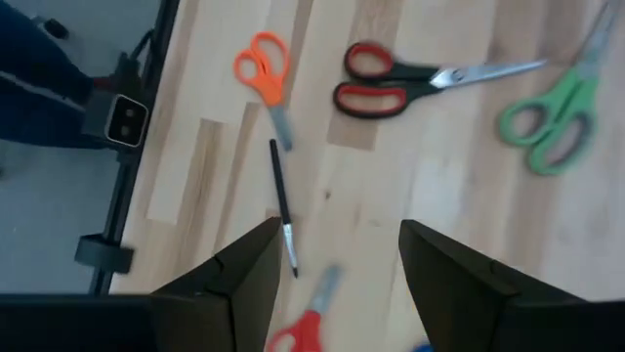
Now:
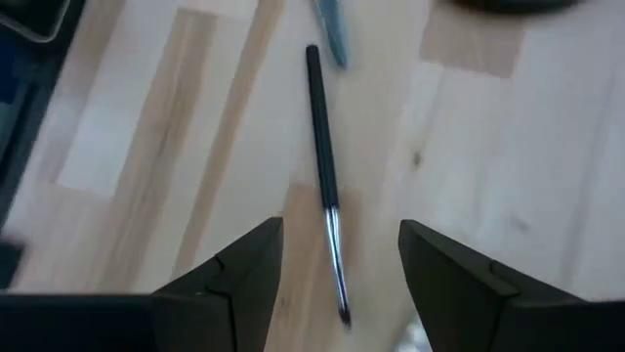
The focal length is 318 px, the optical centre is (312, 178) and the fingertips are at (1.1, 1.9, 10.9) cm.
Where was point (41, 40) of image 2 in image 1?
[134, 145]
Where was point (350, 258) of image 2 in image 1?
[296, 247]
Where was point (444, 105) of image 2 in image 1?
[340, 166]
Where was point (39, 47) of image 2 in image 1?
[131, 148]
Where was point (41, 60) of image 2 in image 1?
[131, 152]
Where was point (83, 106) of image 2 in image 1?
[155, 175]
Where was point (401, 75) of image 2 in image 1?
[318, 152]
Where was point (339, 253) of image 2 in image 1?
[291, 244]
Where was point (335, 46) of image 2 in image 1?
[285, 138]
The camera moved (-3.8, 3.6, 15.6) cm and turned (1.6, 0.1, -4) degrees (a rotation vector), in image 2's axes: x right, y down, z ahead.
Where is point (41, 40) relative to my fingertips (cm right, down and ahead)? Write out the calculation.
Same point in image 1: (134, 145)
Lens distortion: small
Corrected for the turn = (134, 145) rotated by (-1.6, -0.1, 4) degrees = (136, 142)
Disparity in y = 142 - 40 = 102 px
Pixels from centre = 142 - 178 = -36 px
Depth = (focal length · move down - pixels from centre · move ahead) / disparity = (318 · 3.6 - (-36) · 15.6) / 102 = (1144.8 - (-561.6)) / 102 = 1706.4 / 102 = 16.7 cm
Right of the camera ≈ -14.4 cm
Down from the camera ≈ -7.3 cm
Offset = (right, down, depth) - fingertips = (-14.4, -7.3, 16.7) - (1.1, 1.9, 10.9) = (-15.5, -9.2, 5.8) cm
If I closed now, would that point be between the fingertips? no
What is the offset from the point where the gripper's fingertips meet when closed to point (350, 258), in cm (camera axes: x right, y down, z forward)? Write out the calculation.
Same point in image 1: (296, 247)
Lens distortion: small
Corrected for the turn = (296, 247) rotated by (-1.6, -0.1, 4) degrees = (290, 255)
Disparity in x = 290 - 350 = -60 px
Pixels from centre = 290 - 312 = -22 px
Depth = (focal length · move right - pixels from centre · move ahead) / disparity = (318 · (-3.8) - (-22) · 15.6) / (-60) = (-1208.4 - (-343.2)) / (-60) = -865.2 / (-60) = 14.4 cm
Right of the camera = (x - centre x) · depth / focal length = (350 - 312) · 14.4 / 318 = 1.7 cm
Down from the camera = (y - centre y) · depth / focal length = (258 - 178) · 14.4 / 318 = 3.6 cm
Offset = (right, down, depth) - fingertips = (1.7, 3.6, 14.4) - (1.1, 1.9, 10.9) = (0.6, 1.7, 3.5) cm
If I closed now, would that point be between the fingertips? no
